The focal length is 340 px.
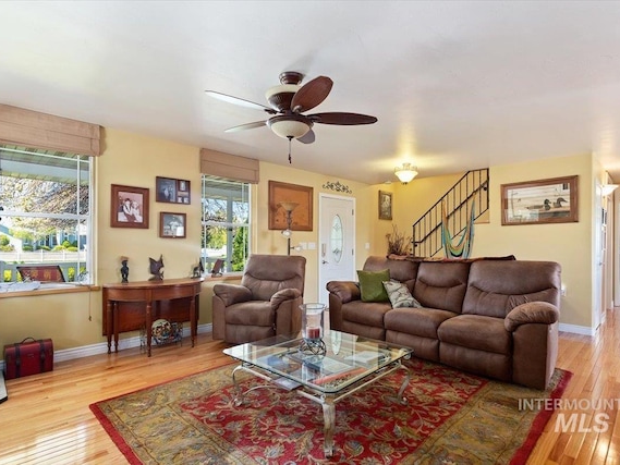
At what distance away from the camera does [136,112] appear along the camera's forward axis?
124 inches

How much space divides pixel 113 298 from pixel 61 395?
103cm

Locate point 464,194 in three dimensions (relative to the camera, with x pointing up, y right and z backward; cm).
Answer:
(72, 290, -647)

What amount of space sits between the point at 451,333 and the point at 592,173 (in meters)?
3.21

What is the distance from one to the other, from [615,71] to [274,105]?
2.32 metres

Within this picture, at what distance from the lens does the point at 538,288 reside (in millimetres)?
3191

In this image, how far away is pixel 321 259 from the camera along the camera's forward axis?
6009mm

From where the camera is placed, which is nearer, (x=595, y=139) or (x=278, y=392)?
(x=278, y=392)

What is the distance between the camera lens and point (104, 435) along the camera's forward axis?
6.66 feet

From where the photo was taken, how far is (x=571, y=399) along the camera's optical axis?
2.57 meters

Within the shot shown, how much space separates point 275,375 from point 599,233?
202 inches

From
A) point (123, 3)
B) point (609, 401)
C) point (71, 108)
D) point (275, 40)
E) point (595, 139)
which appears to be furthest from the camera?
point (595, 139)

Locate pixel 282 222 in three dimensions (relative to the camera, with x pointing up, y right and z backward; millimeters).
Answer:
(152, -428, -5329)

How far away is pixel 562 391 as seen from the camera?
2.68 meters

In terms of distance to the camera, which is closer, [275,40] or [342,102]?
[275,40]

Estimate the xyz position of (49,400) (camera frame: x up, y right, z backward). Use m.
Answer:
(-1.23, -1.91, -2.47)

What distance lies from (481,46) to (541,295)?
227 cm

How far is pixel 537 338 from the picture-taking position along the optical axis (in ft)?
8.70

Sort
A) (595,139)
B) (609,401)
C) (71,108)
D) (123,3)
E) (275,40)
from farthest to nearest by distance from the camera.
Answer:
(595,139) > (71,108) > (609,401) > (275,40) > (123,3)

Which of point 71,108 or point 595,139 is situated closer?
point 71,108

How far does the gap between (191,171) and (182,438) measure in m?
3.13

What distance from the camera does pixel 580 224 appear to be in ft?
14.9

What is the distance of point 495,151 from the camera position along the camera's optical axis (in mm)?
4462
